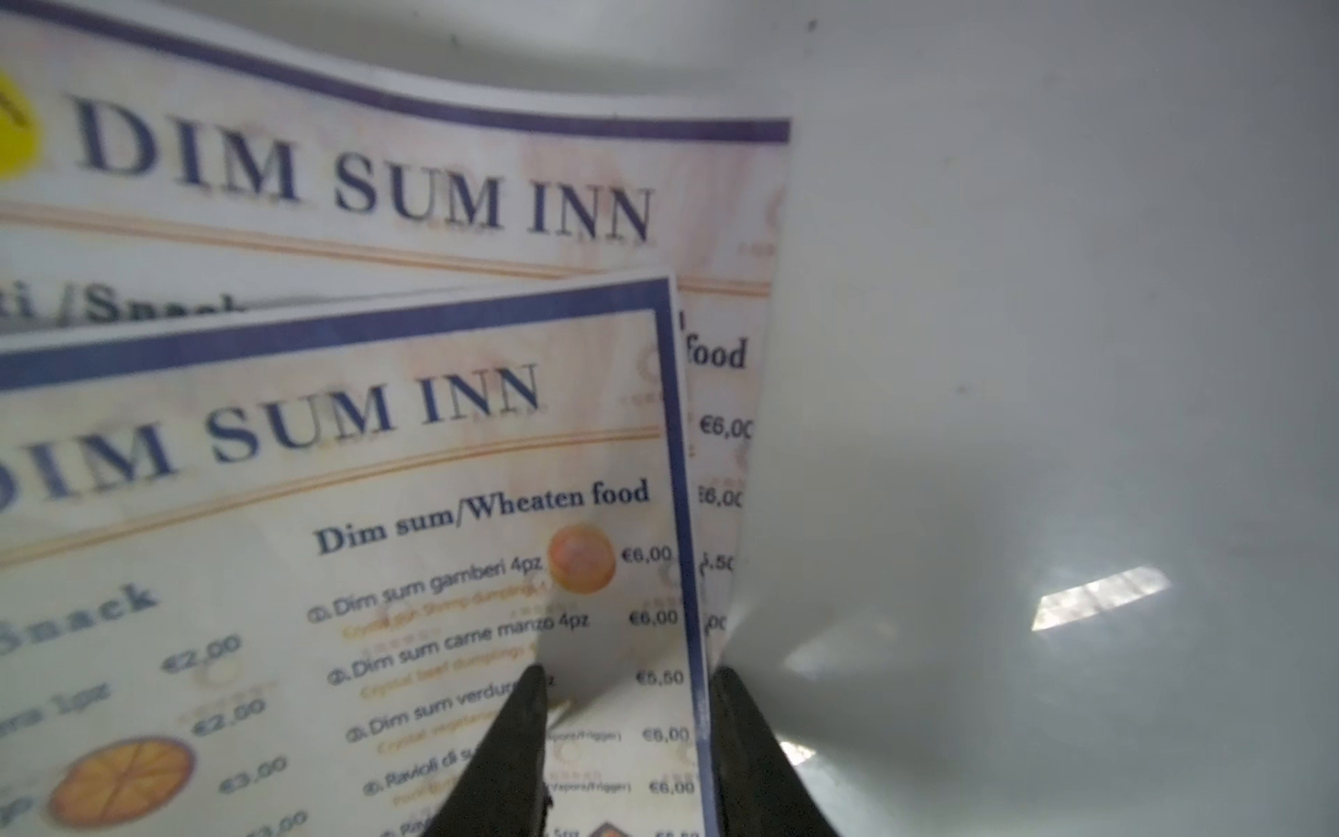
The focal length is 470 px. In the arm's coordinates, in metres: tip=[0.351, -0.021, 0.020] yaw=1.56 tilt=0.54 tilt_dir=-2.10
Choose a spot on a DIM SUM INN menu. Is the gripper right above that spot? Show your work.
DIM SUM INN menu: pixel (332, 510)
Where the gripper would land: (648, 687)
Offset right in the image ~ -0.041 m
Offset up in the image ~ 0.040 m
Image right, in the arm's axes = (cos(yaw), sin(yaw)) = (cos(1.56), sin(1.56)) = (0.011, 1.000)
Image up, in the arm's axes = (-sin(yaw), cos(yaw)) = (-1.000, 0.011)
Move = offset right * image right + offset up * image up = -0.041 * (0.011, 1.000) + 0.040 * (-1.000, 0.011) = (-0.040, -0.041) m
Goal = tip + move = (0.351, -0.021) + (-0.040, -0.041) = (0.311, -0.062) m
Distance to move = sqrt((-0.040)**2 + (-0.041)**2) = 0.057 m
Lined up (within 0.02 m)? 0.057 >= 0.02, so no
